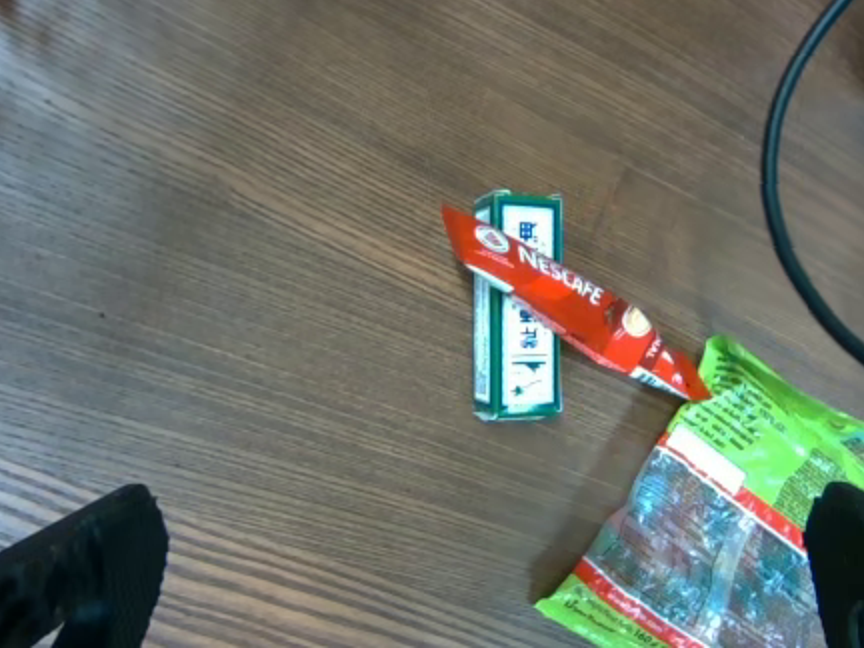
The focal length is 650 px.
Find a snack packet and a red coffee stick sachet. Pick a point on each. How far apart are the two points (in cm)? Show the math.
Snack packet: pixel (691, 577), depth ~ 30.7 cm
Red coffee stick sachet: pixel (593, 319), depth ~ 28.3 cm
Offset in the image plane ~ 13.4 cm
Depth offset = 30.7 - 28.3 = 2.4 cm
Total distance = sqrt(offset in the image plane**2 + depth offset**2) = sqrt(13.4**2 + 2.4**2) = 13.6 cm
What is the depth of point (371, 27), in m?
0.286
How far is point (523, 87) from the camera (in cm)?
30.9
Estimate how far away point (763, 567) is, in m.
0.317
